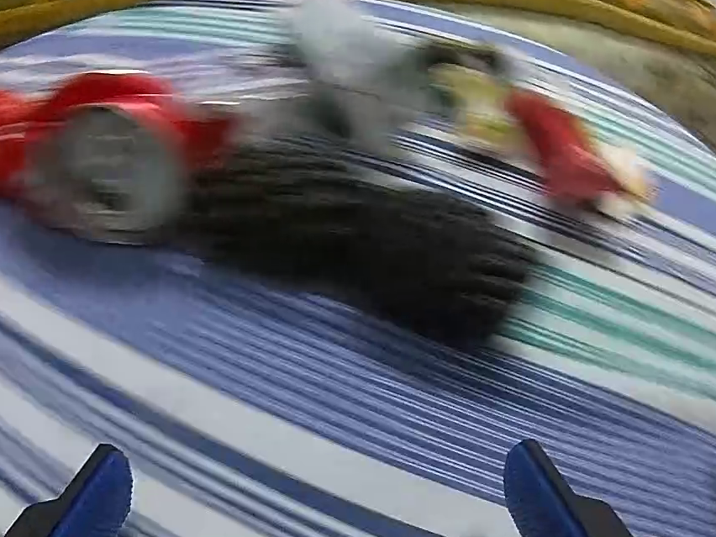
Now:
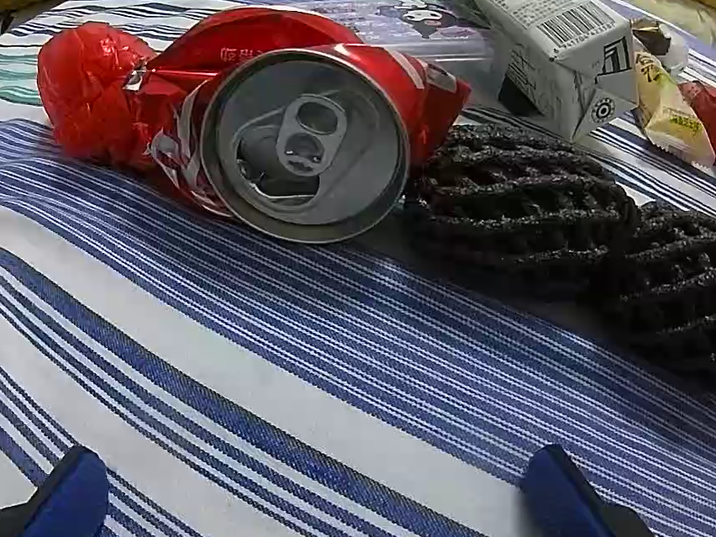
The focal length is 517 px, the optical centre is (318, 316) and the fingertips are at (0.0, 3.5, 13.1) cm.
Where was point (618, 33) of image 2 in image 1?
[398, 60]
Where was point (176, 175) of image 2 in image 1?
[48, 198]
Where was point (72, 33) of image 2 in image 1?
out of view
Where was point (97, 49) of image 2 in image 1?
out of view
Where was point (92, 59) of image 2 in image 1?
out of view
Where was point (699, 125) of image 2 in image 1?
[514, 127]
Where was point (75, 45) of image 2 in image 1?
out of view
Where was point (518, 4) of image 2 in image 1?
[321, 45]
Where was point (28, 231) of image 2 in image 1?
out of view
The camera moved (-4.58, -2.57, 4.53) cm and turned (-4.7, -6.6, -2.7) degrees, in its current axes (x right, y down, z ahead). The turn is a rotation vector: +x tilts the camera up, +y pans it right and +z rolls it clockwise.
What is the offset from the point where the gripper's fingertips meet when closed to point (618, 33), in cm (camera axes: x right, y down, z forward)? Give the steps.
In image 1: (398, 60)
Lens distortion: too large to triangulate
Depth ≈ 14.3 cm
Right of the camera ≈ 10.9 cm
Down from the camera ≈ -10.3 cm
Offset = (right, down, depth) - fingertips = (10.9, -10.3, 14.3) - (0.0, 3.5, 13.1) = (10.9, -13.8, 1.2) cm
Between the fingers? no
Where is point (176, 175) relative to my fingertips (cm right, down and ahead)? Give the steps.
In image 1: (48, 198)
Lens distortion: too large to triangulate
Depth ≈ 15.3 cm
Right of the camera ≈ -4.4 cm
Down from the camera ≈ -4.4 cm
Offset = (right, down, depth) - fingertips = (-4.4, -4.4, 15.3) - (0.0, 3.5, 13.1) = (-4.4, -7.9, 2.2) cm
Between the fingers? no
